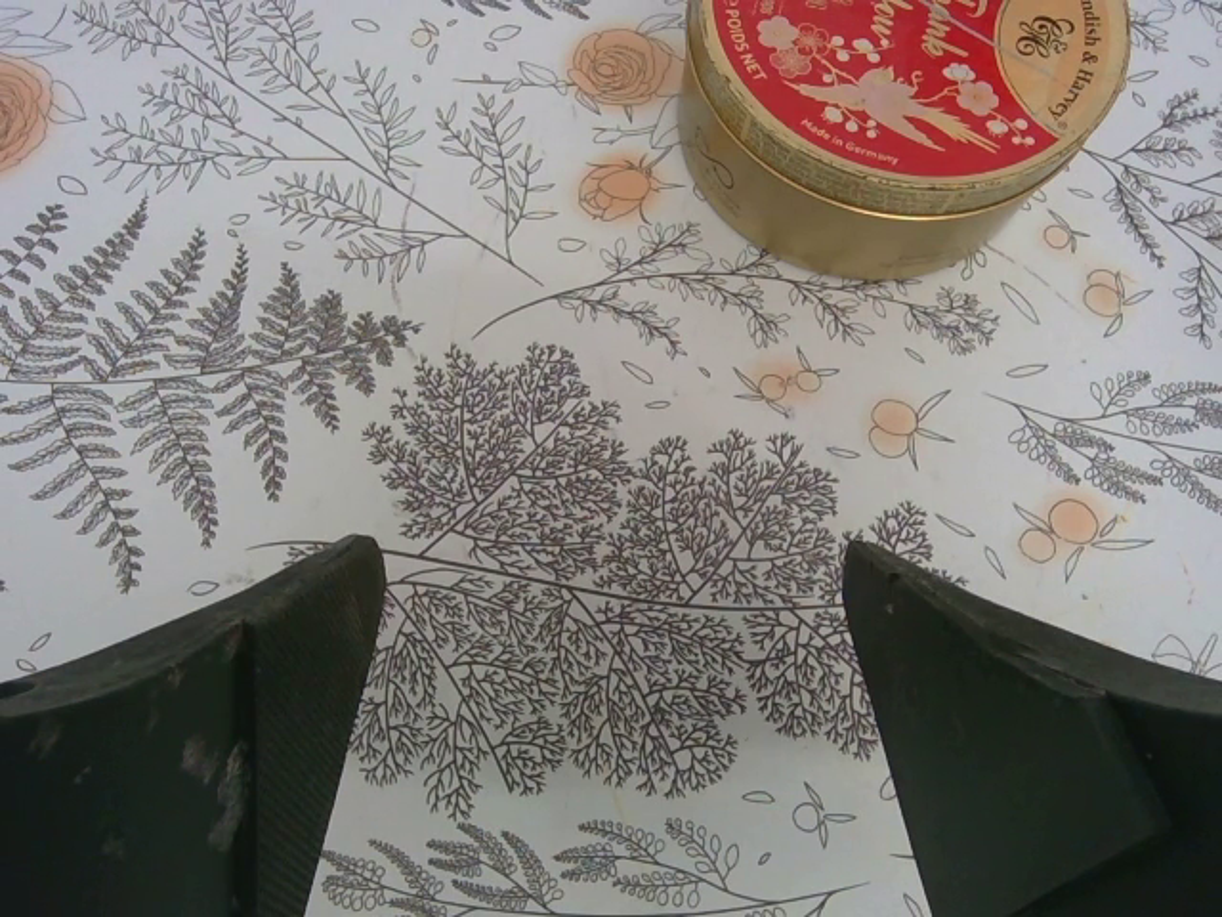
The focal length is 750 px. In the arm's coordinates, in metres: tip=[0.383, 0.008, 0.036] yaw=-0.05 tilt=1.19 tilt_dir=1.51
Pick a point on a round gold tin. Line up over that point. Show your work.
Round gold tin: at (879, 134)
Where the gripper would land: (606, 574)
Offset right in the image ≈ 0.057 m
Offset up in the image ≈ 0.087 m
Image right, in the arm's axes = (cos(yaw), sin(yaw)) = (cos(-0.05), sin(-0.05)) = (0.999, -0.050)
Image up, in the arm's axes = (-sin(yaw), cos(yaw)) = (0.050, 0.999)
Move = offset right * image right + offset up * image up = 0.057 * (0.999, -0.050) + 0.087 * (0.050, 0.999) = (0.061, 0.084) m
Goal = tip + move = (0.383, 0.008) + (0.061, 0.084) = (0.444, 0.092) m
Distance to move = sqrt(0.061^2 + 0.084^2) = 0.104 m
Already lined up (within 0.02 m)? 0.104 >= 0.02, so no
